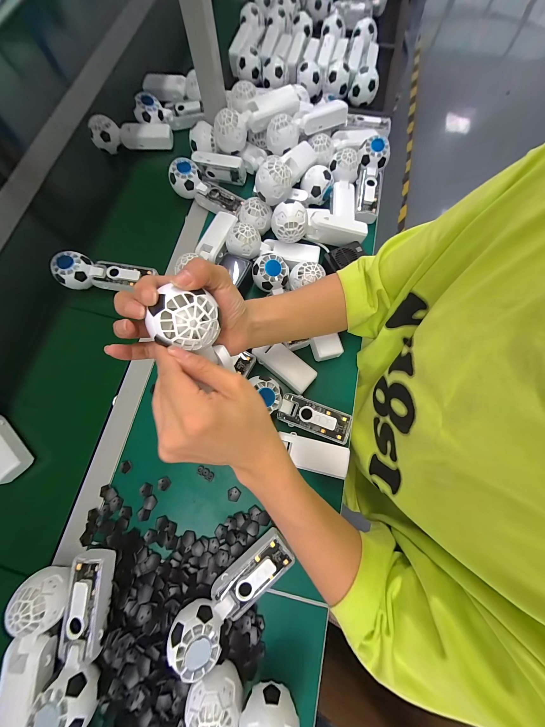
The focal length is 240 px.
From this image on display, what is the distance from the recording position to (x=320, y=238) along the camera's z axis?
43.7cm

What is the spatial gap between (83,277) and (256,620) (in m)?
0.60

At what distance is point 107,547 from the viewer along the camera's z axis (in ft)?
1.09

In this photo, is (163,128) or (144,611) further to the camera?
(163,128)

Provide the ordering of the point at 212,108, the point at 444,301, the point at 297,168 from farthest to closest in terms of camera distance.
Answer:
1. the point at 212,108
2. the point at 297,168
3. the point at 444,301

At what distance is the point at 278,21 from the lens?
603 millimetres

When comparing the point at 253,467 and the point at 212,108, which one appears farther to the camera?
the point at 212,108

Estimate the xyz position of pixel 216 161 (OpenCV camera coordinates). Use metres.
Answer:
(-0.112, -0.405, 0.475)

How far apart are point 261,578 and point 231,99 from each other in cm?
84.9

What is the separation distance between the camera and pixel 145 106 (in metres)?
0.52

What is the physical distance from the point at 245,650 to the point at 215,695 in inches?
2.11

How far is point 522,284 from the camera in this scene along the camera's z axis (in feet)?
0.58

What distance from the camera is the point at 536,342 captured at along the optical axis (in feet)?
0.51

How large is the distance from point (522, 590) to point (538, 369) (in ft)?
0.46

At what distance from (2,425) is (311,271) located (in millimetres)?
550

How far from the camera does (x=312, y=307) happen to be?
1.051 ft

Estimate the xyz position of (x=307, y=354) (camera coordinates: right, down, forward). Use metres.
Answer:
(0.060, -0.015, 0.413)

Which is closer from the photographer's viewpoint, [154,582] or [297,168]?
[154,582]

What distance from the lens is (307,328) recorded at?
32.1 centimetres

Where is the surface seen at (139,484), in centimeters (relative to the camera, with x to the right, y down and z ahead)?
(-20.2, 18.4, 36.1)

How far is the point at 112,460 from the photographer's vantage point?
14.72 inches

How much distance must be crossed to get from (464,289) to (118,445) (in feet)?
1.63

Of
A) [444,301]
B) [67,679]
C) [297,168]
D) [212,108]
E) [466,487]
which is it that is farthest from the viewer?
[212,108]
